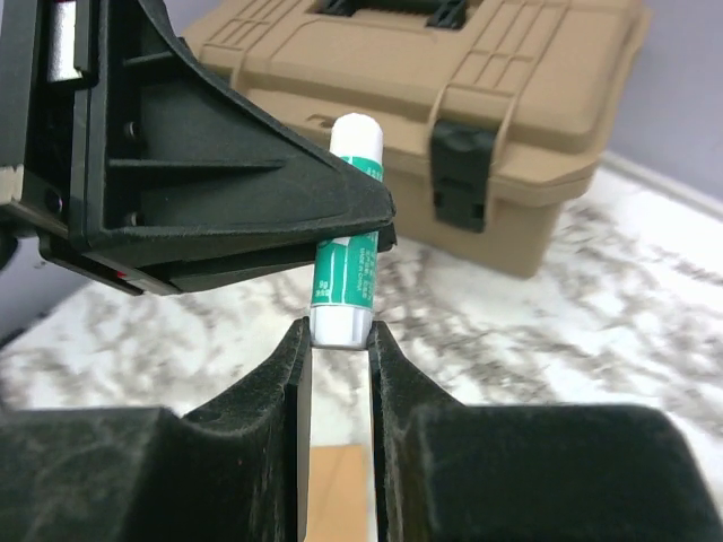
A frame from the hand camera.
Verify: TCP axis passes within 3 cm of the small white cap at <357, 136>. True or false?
false

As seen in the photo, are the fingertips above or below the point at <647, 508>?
above

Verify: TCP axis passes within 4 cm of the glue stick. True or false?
true

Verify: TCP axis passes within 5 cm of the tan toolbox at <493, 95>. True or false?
false

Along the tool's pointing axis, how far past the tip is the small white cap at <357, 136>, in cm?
4.4 cm

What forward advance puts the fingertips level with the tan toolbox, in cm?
23.3 cm

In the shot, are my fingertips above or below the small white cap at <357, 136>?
below

